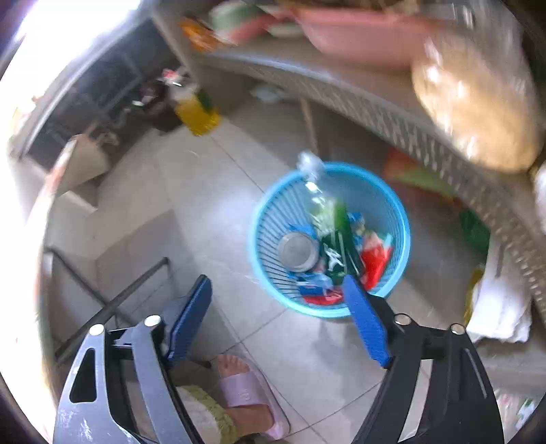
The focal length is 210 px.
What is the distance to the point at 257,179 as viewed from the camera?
0.64 meters

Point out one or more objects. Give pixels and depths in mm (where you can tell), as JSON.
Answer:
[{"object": "blue plastic basket", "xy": [392, 212], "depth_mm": 294}, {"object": "tin can", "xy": [298, 251], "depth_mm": 304}, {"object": "yellow oil bottle", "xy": [198, 113], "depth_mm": 755}, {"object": "clear plastic bottle", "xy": [321, 198]}, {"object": "pink slipper", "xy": [249, 389], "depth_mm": 341}]

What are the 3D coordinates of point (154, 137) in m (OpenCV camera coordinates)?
(-0.748, -0.524, 1.024)

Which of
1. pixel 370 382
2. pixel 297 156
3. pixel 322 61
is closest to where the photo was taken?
pixel 322 61

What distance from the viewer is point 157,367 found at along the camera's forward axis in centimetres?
4.6

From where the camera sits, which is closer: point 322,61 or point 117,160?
point 322,61

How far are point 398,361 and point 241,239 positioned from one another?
53.6 centimetres

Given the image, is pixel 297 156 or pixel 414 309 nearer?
pixel 414 309

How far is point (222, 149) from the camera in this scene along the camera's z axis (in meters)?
0.76

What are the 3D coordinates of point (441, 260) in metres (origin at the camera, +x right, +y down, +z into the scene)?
(0.392, 0.087, 0.386)

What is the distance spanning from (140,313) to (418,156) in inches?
32.35

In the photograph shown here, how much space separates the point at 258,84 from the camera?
83.2cm

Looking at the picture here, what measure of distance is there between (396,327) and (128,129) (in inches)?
60.55

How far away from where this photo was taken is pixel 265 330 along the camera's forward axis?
1.466 feet

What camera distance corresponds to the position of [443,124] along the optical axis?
14.3 cm

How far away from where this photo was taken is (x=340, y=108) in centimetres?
25.3

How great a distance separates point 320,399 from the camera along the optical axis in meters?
0.34

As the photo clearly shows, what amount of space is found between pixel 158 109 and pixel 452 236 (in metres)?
1.26
